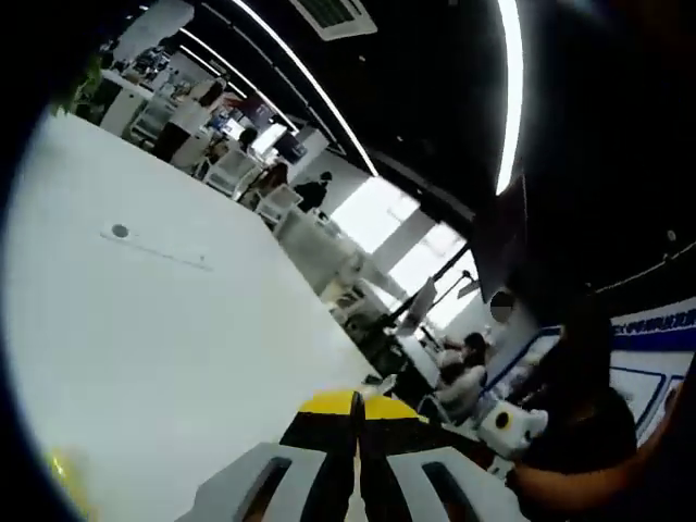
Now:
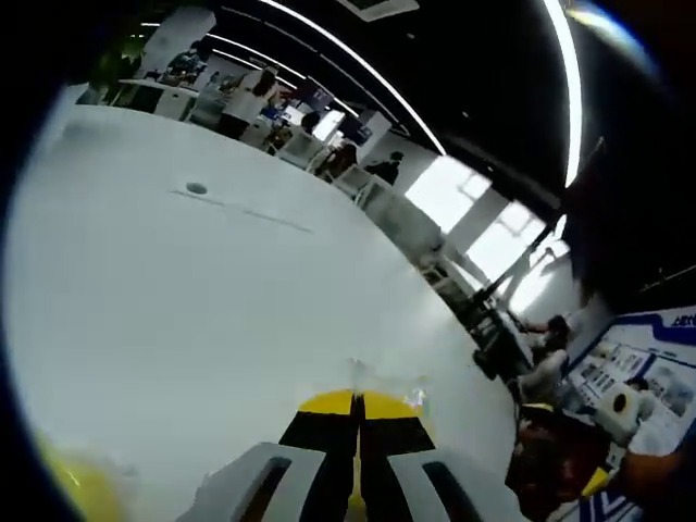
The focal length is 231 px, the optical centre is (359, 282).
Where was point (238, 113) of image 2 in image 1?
[182, 123]
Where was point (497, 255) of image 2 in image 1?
[419, 274]
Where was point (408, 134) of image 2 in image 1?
[343, 153]
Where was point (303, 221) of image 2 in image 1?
[211, 259]
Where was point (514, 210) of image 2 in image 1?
[440, 231]
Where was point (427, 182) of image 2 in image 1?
[356, 202]
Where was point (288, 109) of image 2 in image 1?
[230, 121]
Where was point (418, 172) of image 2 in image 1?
[348, 192]
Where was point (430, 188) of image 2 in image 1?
[357, 209]
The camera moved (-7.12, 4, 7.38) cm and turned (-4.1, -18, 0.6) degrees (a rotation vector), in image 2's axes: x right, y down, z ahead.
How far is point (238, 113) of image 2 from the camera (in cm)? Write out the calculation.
Match in image 1: (182, 123)
Lens distortion: too large to triangulate
Depth ≈ 161.3 cm
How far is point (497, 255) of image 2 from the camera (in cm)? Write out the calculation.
Match in image 1: (419, 274)
Lens distortion: too large to triangulate
Depth ≈ 384.7 cm
